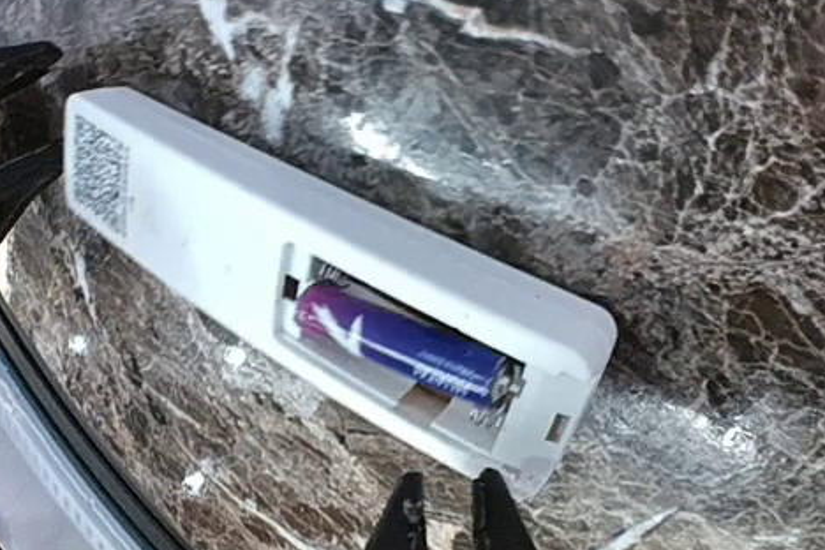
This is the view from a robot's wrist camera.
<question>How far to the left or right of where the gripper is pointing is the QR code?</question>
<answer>left 8.8 cm</answer>
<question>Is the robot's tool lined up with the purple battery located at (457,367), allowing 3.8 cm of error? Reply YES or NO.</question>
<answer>YES</answer>
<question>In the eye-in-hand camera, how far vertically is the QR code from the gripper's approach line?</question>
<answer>up 3.6 cm</answer>
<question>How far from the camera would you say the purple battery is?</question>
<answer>about 9.6 cm</answer>
